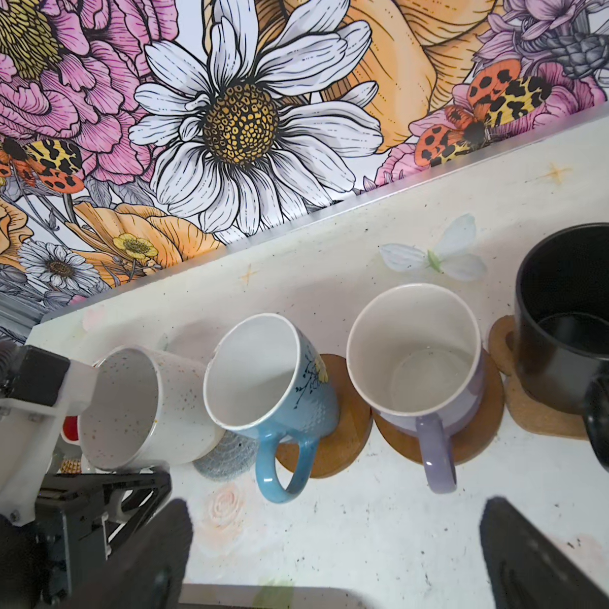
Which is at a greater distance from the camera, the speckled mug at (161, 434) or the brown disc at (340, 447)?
brown disc
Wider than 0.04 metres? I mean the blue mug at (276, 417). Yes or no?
Yes.
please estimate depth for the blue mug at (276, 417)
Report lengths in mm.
226
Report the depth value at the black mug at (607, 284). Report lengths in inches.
8.7
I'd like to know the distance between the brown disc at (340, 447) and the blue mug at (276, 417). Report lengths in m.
0.096
